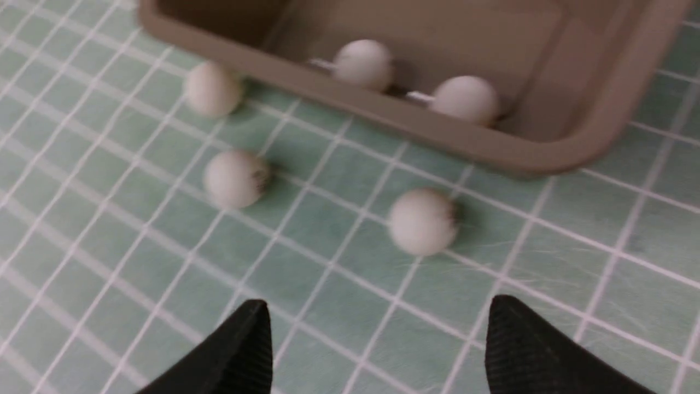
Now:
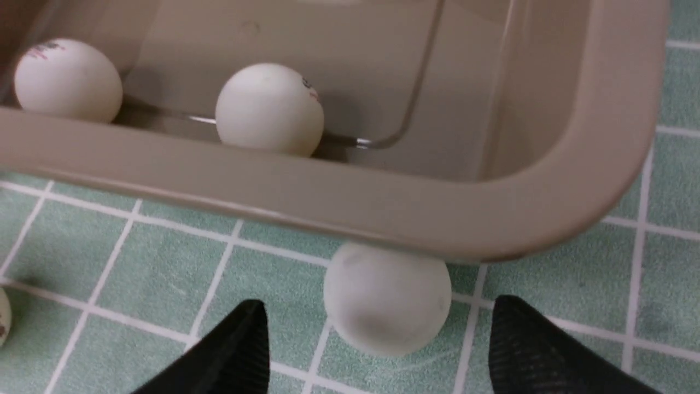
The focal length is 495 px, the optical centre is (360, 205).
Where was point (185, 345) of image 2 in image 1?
[359, 214]
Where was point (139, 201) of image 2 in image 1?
[343, 130]
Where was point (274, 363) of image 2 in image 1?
[409, 231]
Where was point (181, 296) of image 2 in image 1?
[360, 188]
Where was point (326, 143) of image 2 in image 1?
hidden
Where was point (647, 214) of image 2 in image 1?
[651, 185]
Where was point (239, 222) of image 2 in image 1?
[400, 152]
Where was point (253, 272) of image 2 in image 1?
[403, 181]
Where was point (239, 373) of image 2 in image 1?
on the gripper
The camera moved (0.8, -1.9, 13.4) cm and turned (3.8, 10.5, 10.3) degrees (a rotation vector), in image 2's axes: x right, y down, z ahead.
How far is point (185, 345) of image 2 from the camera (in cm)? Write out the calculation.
Same point in image 1: (359, 214)
Lens distortion: small
With the camera's turn undone = (359, 214) rotated by (-3.8, -10.5, -10.3) degrees = (272, 256)
Disparity in y = 256 - 345 = -89 px
Pixels from centre = 256 - 205 = 51 px
Depth = (focal length * move down - pixels from centre * move ahead) / disparity = (495 * (-1.9) - 51 * 13.4) / (-89) = (-940.5 - 683.4) / (-89) = -1623.9 / (-89) = 18.2 cm
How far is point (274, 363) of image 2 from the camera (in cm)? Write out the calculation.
Same point in image 1: (409, 231)
Lens distortion: small
With the camera's turn undone = (409, 231) rotated by (-3.8, -10.5, -10.3) degrees = (325, 263)
Disparity in y = 263 - 363 = -100 px
Pixels from centre = 263 - 205 = 58 px
Depth = (focal length * move down - pixels from centre * move ahead) / disparity = (495 * (-1.9) - 58 * 13.4) / (-100) = (-940.5 - 777.2) / (-100) = -1717.7 / (-100) = 17.2 cm
